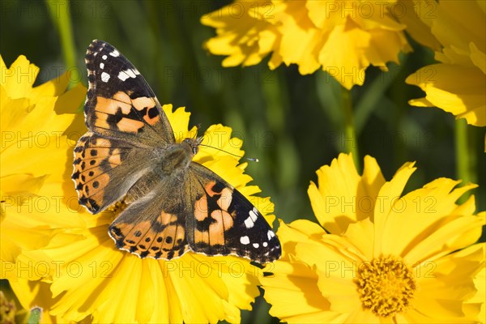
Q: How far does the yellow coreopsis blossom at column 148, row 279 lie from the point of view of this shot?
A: around 243 mm
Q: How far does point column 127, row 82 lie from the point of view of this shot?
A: around 252 mm
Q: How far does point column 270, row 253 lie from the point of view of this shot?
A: around 232 mm
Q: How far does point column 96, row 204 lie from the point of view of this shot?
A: around 239 mm
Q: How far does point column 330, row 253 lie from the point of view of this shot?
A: around 248 mm
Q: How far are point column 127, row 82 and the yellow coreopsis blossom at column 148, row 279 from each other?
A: around 42 mm
